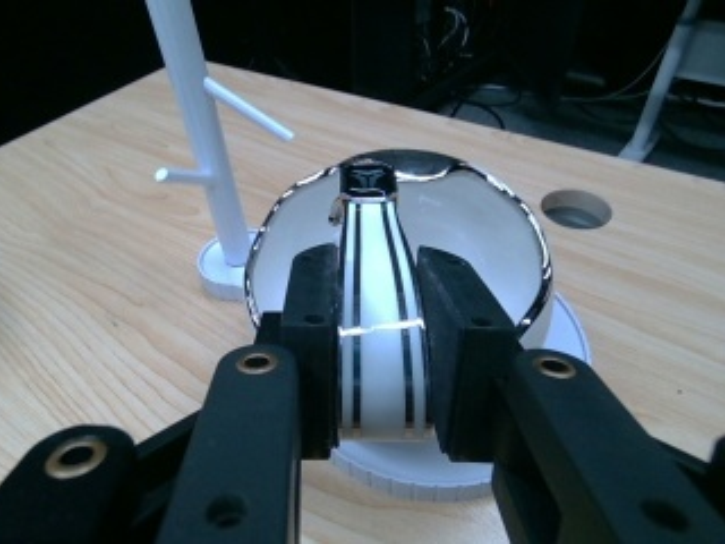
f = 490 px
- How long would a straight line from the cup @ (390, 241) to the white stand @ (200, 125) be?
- 7.6 inches
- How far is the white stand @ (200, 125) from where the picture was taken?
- 10.4 inches
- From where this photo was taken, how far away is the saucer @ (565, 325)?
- 11.0 inches
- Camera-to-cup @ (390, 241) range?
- 4.3 inches
